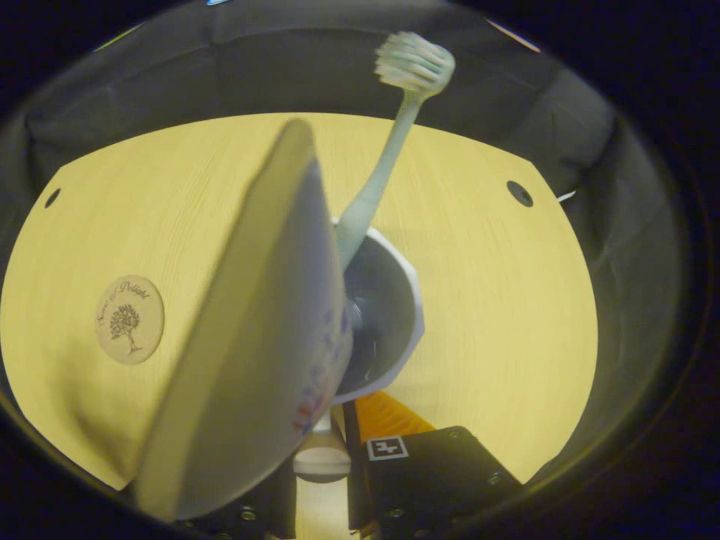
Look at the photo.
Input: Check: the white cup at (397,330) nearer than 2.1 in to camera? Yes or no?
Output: No
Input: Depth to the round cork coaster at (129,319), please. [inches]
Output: 5 in
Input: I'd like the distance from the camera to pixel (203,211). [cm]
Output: 19 cm
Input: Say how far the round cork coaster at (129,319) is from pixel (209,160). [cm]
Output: 22 cm
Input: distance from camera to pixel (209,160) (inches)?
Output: 8 in
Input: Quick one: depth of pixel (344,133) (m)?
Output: 0.27 m
